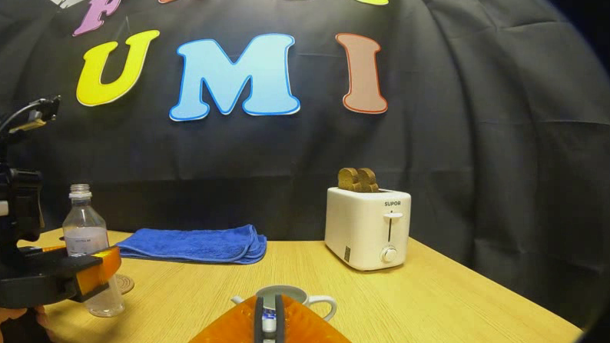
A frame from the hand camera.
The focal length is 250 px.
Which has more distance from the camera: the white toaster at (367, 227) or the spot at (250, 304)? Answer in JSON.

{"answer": "white toaster at (367, 227)"}

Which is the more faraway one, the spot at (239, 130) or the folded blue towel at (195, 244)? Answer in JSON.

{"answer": "spot at (239, 130)"}

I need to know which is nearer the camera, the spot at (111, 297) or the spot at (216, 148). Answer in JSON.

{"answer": "spot at (111, 297)"}

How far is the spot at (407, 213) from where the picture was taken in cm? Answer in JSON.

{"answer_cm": 43.3}

